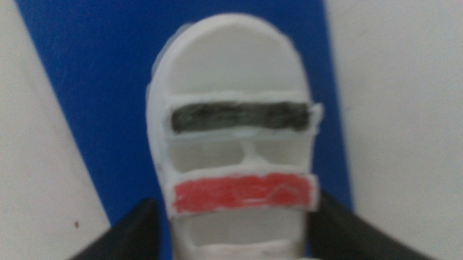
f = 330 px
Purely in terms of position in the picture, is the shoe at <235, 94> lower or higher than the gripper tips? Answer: Higher.
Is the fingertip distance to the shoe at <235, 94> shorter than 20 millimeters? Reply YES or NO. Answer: NO.
